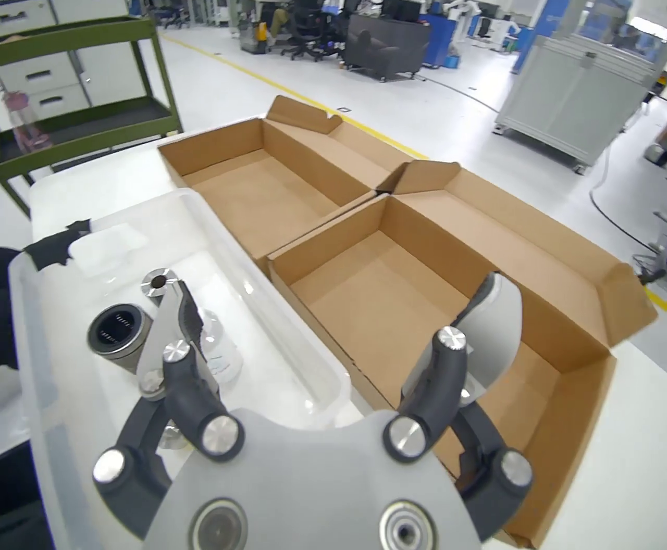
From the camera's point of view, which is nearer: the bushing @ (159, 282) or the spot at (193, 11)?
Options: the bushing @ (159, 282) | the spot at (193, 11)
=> the bushing @ (159, 282)
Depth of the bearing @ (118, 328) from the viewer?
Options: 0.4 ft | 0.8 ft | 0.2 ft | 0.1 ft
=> 0.8 ft
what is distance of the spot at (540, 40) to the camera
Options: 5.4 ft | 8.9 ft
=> 5.4 ft
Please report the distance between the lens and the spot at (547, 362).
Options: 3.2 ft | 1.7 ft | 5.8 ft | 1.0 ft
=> 1.0 ft
